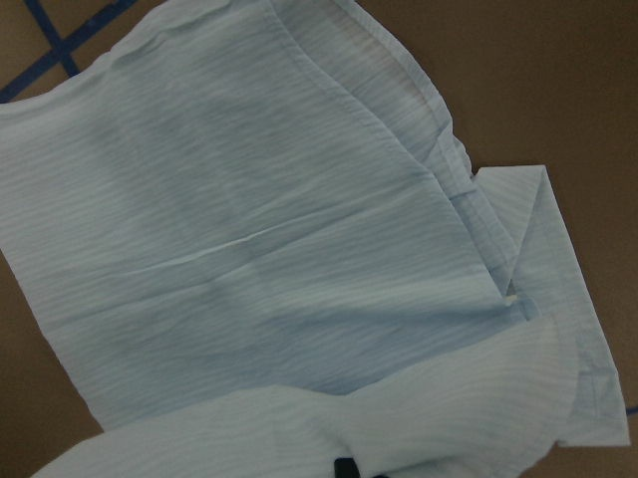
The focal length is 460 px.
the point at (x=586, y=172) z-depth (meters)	0.273
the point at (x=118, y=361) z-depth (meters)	0.357
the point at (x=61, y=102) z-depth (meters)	0.319
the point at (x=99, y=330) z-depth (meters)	0.354
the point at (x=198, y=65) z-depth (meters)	0.299
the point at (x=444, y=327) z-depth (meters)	0.309
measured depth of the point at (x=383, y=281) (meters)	0.310
